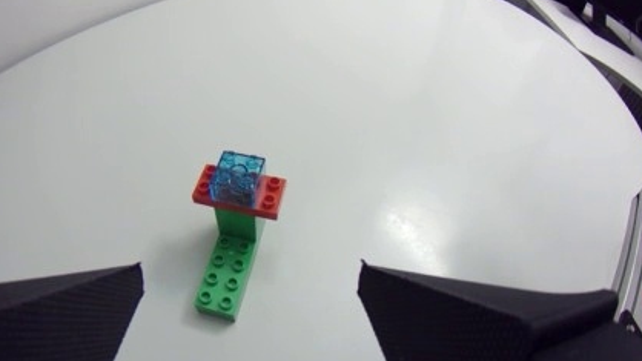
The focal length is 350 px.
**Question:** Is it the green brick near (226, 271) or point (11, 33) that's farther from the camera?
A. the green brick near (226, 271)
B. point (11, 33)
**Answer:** B

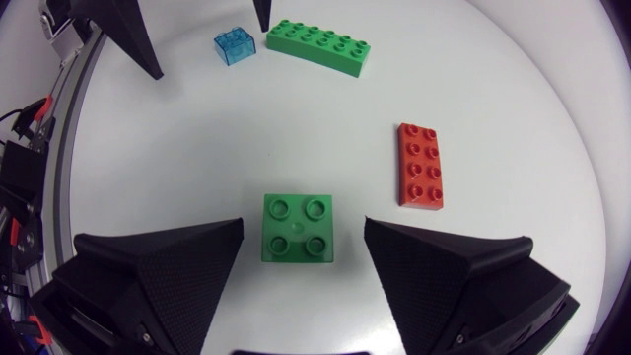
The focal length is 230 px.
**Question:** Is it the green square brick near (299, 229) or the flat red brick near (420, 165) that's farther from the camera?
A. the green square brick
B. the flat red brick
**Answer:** B

